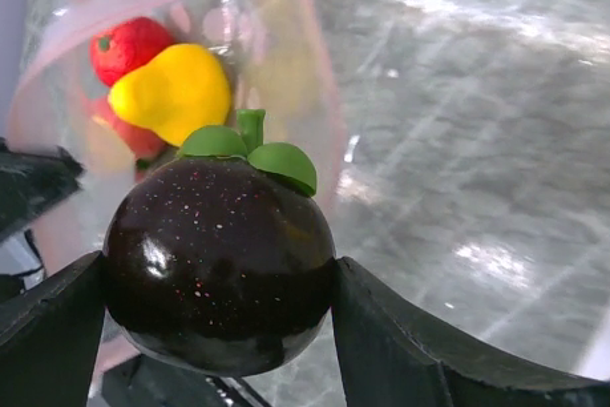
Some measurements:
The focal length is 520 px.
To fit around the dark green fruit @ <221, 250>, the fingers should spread 2.3 inches.
